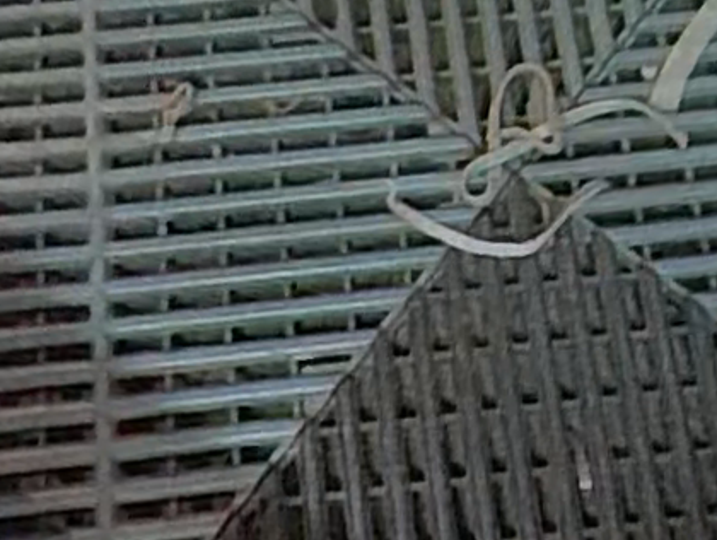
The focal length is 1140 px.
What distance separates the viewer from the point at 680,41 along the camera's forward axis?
39.9cm

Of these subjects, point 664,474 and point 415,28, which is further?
point 415,28

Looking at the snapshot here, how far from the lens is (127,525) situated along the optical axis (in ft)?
1.166

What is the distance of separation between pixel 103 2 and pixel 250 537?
19.3 centimetres

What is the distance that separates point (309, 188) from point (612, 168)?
105mm

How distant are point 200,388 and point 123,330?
0.032 m

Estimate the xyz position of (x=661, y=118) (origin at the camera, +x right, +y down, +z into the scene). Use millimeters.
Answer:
(106, -53, 393)

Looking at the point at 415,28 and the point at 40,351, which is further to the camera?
the point at 415,28

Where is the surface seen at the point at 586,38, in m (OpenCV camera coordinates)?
(0.083, -0.084, 0.405)

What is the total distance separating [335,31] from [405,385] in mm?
130

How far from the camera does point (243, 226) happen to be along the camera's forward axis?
1.269 ft

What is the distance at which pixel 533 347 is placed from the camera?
1.244 feet

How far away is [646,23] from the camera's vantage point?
0.405 metres

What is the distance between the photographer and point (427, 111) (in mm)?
397

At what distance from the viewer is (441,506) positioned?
1.185 ft

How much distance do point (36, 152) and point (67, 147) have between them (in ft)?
0.035

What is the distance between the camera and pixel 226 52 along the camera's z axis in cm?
40.3

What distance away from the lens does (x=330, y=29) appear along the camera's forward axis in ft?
1.334

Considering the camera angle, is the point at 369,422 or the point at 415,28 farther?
the point at 415,28

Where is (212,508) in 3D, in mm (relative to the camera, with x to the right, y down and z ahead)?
(-45, 73, 358)
